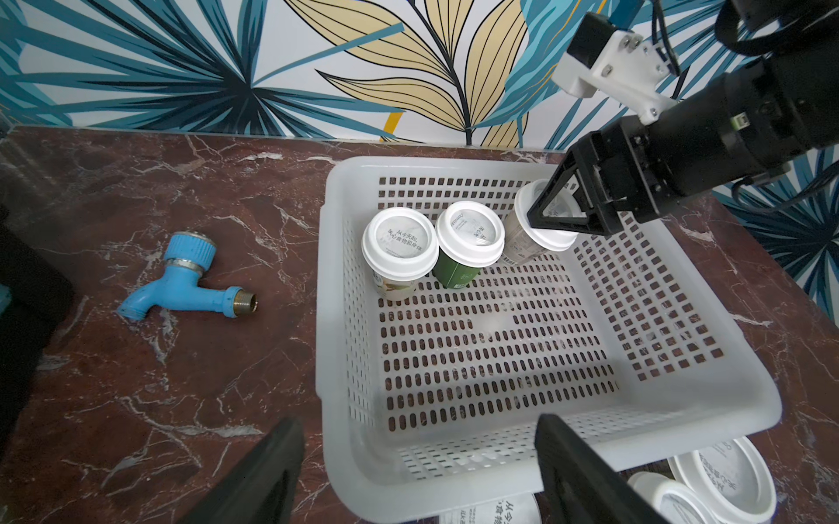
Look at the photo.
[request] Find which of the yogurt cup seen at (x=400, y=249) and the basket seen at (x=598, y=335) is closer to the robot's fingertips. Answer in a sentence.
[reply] My pick is the yogurt cup.
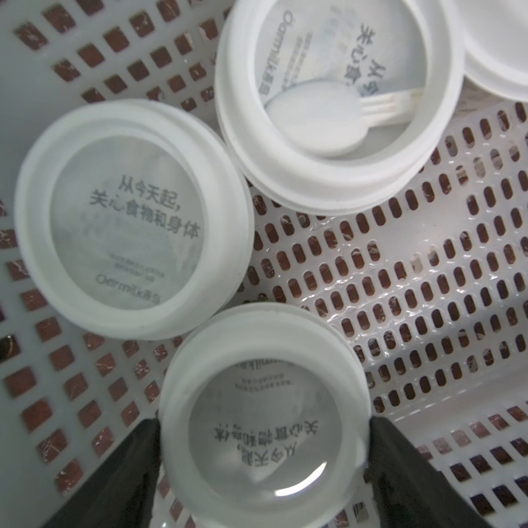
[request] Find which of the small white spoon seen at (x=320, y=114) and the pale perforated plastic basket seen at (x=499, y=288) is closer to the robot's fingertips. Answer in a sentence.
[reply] My pick is the small white spoon.
